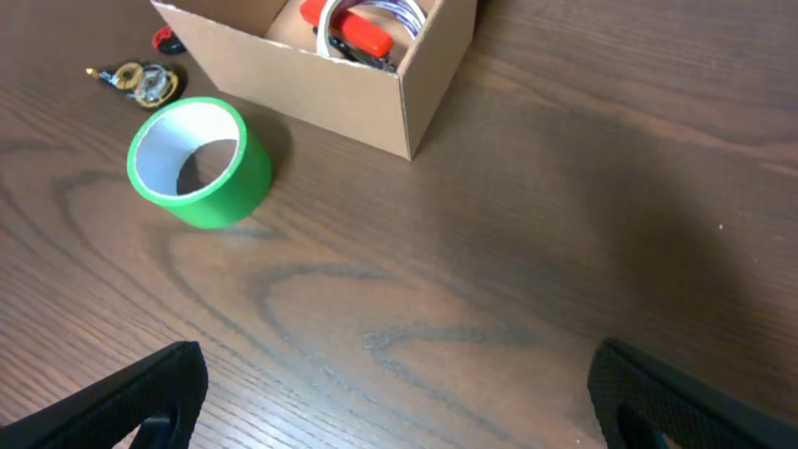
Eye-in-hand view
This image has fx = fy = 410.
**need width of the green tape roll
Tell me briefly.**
The true width of the green tape roll is 81 millimetres.

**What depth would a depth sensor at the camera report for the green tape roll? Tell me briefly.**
The green tape roll has a depth from the camera of 316 millimetres.

